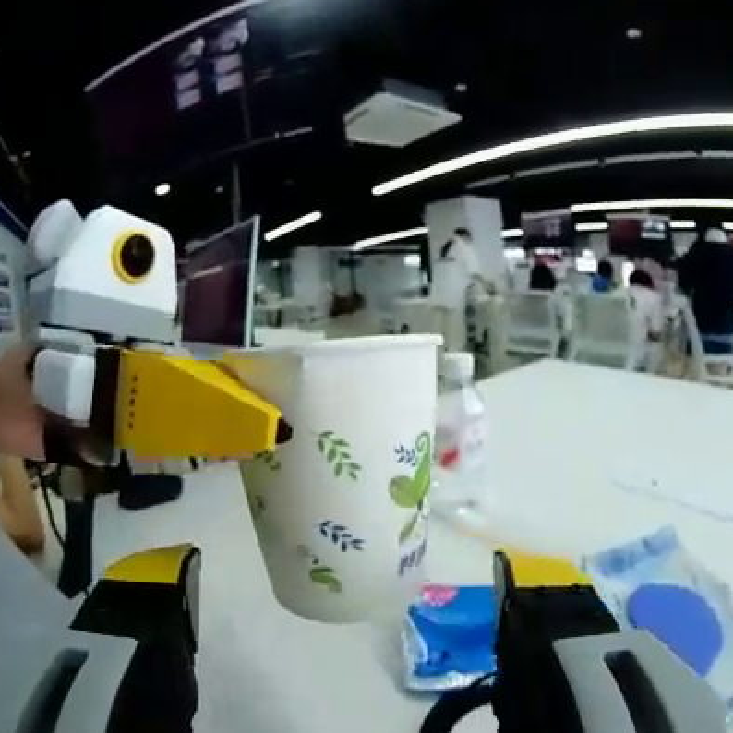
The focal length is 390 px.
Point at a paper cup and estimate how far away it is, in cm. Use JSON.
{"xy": [338, 495], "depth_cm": 9.1}
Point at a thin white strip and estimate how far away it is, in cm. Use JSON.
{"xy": [617, 126], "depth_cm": 242.9}
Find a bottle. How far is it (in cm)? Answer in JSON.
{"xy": [462, 431], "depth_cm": 36.7}
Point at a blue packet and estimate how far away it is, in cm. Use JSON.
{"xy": [449, 628], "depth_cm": 22.0}
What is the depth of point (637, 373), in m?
0.789
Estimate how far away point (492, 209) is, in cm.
530.9
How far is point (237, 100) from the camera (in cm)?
53.7
